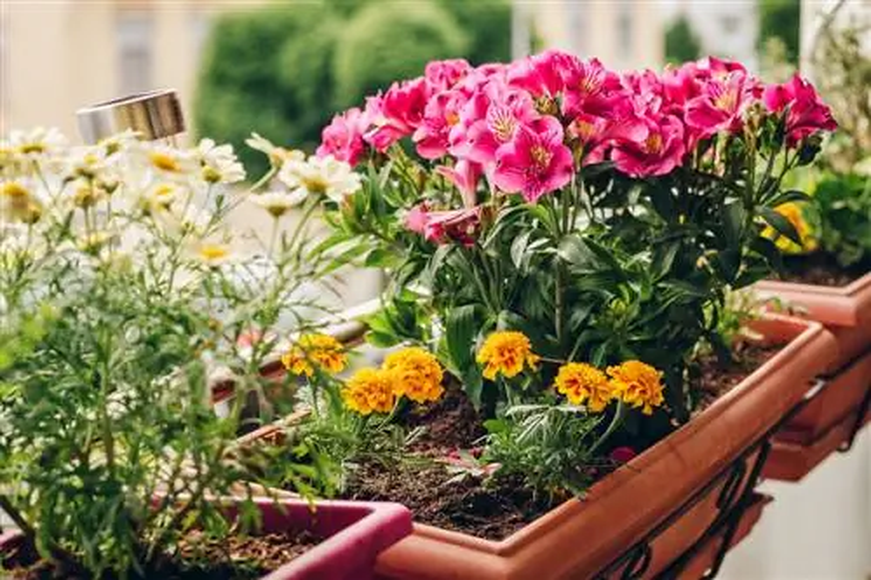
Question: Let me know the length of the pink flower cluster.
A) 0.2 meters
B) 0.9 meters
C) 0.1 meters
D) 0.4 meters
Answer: D

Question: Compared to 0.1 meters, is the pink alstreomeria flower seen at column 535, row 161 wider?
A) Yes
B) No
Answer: B

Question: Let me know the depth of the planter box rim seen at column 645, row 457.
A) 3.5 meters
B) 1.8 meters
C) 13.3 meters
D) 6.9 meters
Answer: B

